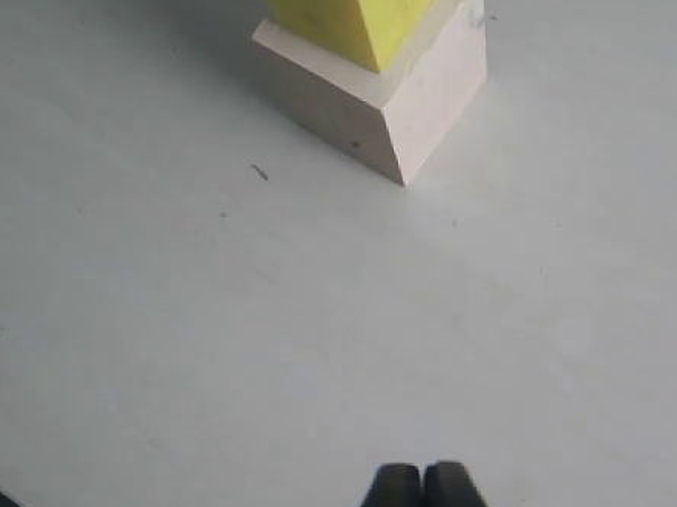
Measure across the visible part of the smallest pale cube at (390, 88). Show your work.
Actual span ~ 11.2 cm
Edge pixels: (288, 114), (485, 64)
Apparent span = sqrt((485 - 288)**2 + (114 - 64)**2) = 203 px
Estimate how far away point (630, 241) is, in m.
0.39
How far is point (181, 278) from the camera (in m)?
0.41
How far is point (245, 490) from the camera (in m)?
0.38
